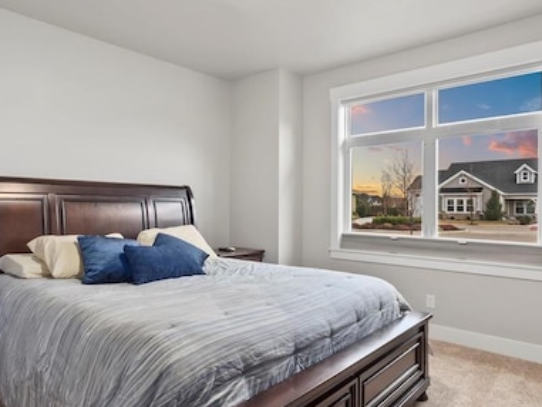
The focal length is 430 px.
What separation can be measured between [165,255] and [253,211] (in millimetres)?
2029

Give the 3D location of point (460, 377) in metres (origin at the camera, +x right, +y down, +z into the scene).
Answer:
(1.29, 1.21, 3.10)

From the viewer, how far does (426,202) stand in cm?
415

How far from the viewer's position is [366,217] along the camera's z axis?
4538 mm

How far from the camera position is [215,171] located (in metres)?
4.77

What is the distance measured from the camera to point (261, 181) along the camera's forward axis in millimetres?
4634

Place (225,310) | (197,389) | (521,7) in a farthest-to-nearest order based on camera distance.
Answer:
(521,7)
(225,310)
(197,389)

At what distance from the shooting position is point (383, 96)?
14.2 feet

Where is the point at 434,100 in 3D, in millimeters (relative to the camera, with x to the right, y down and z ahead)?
(1479, -946, 4074)

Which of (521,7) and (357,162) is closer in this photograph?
(521,7)

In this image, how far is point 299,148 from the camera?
15.7 ft

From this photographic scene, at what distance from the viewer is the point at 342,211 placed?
181 inches

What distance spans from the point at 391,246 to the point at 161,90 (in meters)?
2.76

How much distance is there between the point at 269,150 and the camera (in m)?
4.57

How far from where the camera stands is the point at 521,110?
12.0 ft

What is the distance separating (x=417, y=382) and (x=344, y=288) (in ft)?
2.46

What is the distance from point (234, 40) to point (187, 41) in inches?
16.6

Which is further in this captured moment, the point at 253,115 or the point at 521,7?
the point at 253,115

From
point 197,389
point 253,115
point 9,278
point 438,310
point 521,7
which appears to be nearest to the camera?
point 197,389

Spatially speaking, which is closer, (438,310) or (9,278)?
(9,278)

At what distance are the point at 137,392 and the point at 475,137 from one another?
354 centimetres

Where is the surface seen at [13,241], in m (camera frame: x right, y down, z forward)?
(-1.82, 0.27, 2.86)

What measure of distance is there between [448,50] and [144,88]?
2.78 m
